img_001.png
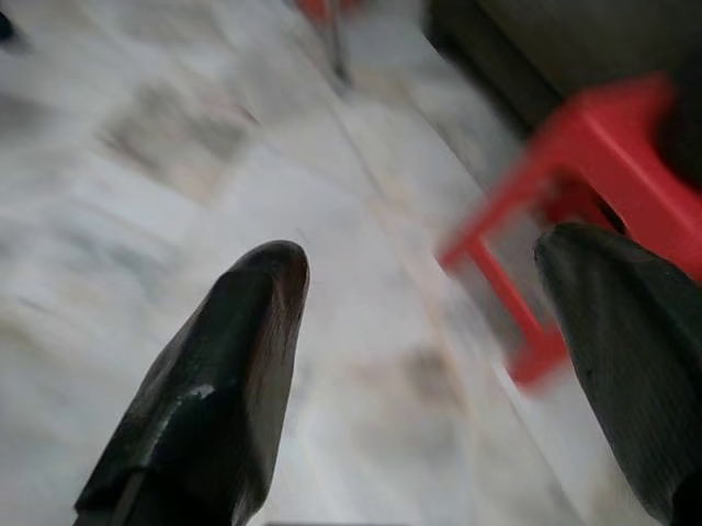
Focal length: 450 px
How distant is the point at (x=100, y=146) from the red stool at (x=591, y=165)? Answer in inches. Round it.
37 inches
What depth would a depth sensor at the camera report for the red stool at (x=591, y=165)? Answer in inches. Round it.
25 inches
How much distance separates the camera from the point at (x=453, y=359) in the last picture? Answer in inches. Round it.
34 inches
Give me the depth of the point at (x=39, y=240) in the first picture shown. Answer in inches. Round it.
33 inches
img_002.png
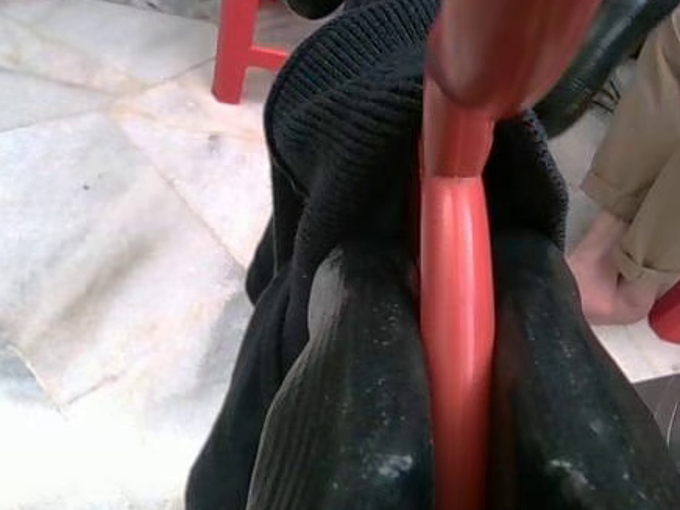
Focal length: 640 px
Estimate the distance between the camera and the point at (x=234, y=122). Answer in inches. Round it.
46 inches
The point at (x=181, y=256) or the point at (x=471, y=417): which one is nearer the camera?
The point at (x=471, y=417)
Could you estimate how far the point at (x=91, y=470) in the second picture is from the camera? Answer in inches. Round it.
32 inches
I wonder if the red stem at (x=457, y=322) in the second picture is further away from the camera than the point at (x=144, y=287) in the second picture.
No
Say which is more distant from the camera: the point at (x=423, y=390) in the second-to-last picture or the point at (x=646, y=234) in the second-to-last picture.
The point at (x=423, y=390) in the second-to-last picture
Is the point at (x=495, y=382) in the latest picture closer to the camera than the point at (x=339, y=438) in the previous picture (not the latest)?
Yes
